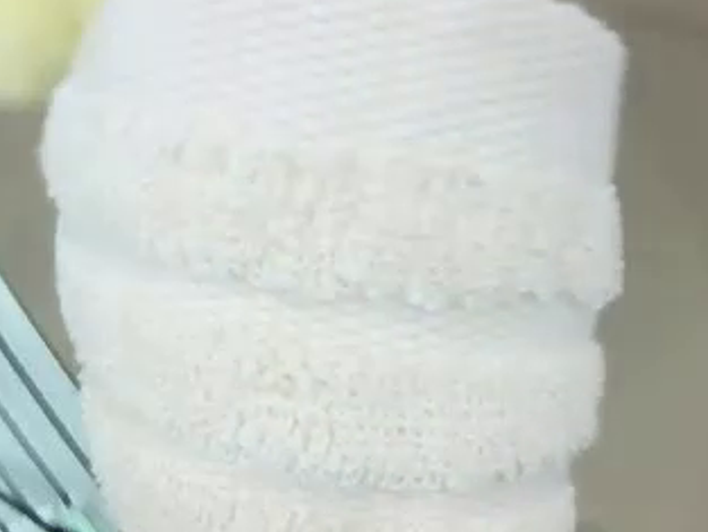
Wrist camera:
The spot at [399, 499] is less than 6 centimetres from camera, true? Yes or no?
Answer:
no
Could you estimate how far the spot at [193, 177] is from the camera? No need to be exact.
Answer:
about 8 centimetres
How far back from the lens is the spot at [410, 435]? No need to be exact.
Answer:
about 8 centimetres
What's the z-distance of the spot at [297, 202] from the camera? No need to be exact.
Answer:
about 8 centimetres
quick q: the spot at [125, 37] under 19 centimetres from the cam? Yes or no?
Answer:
yes
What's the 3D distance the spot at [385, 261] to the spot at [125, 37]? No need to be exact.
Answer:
about 4 centimetres
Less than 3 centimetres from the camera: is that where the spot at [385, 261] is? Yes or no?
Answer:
no
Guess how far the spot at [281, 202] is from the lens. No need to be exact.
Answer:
about 8 centimetres
